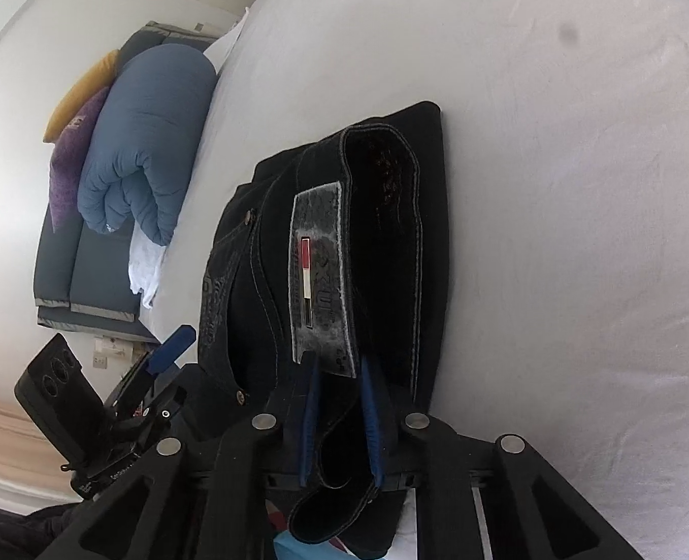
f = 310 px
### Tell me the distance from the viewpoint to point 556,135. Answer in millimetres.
Approx. 102 mm.

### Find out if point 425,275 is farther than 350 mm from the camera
No.

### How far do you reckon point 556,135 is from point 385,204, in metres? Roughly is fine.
Approx. 0.09 m.

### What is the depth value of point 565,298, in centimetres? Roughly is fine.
Approx. 10 cm.

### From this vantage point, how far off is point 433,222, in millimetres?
Approx. 143 mm.

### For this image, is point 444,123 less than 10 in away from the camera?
Yes.

